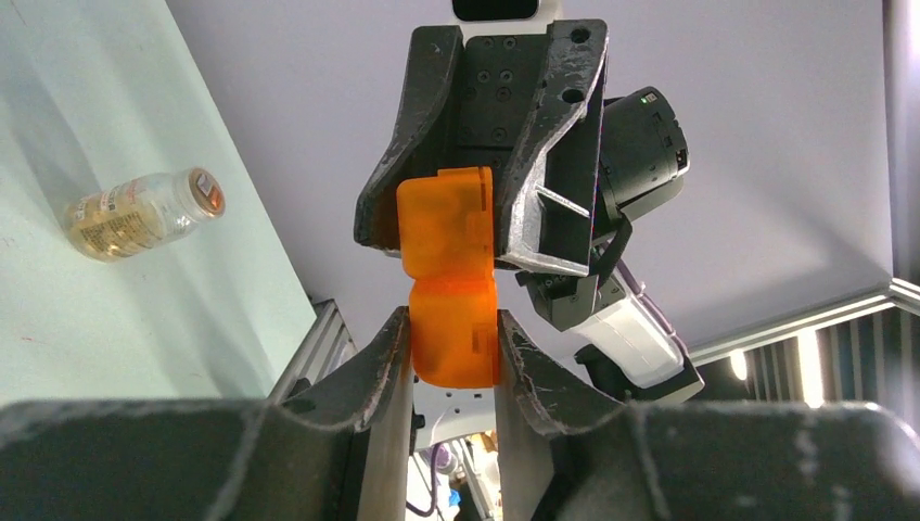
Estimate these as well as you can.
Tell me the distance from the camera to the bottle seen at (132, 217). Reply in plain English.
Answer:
Along the camera's viewing axis, the bottle seen at (132, 217) is 0.32 metres out.
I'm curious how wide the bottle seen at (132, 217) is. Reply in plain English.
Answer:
The true width of the bottle seen at (132, 217) is 0.05 metres.
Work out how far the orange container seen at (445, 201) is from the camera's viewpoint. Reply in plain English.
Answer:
The orange container seen at (445, 201) has a depth from the camera of 0.11 metres.
